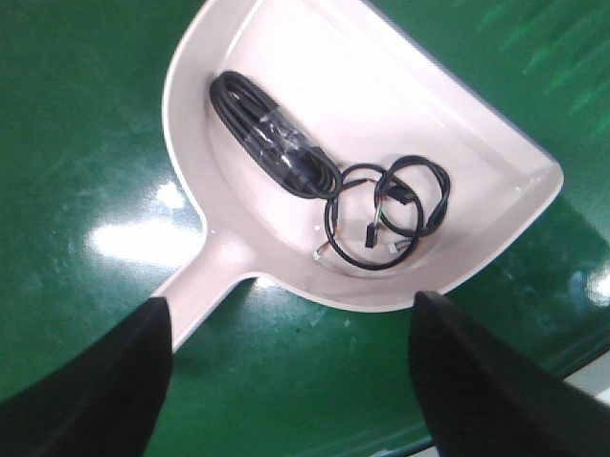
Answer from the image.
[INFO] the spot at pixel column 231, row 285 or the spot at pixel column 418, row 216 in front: the spot at pixel column 231, row 285
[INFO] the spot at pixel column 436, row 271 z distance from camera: 27.9 cm
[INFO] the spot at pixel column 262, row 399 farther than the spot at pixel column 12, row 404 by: 25.0 cm
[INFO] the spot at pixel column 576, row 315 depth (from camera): 30.0 cm
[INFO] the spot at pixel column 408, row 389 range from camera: 31.1 cm
